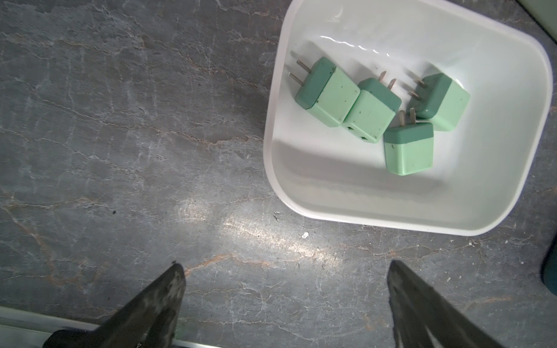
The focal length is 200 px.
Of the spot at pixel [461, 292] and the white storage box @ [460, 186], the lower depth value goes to the white storage box @ [460, 186].
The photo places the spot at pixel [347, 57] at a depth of 7.7 inches.
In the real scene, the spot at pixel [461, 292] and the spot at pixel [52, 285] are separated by 19.1 inches, point to point.
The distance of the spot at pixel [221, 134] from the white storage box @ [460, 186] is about 10.6 inches.
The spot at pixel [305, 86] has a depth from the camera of 6.9 inches.
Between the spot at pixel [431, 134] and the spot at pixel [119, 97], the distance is 11.6 inches.
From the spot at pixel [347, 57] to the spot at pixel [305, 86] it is 2.4 inches.
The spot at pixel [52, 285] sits 7.8 inches from the camera.
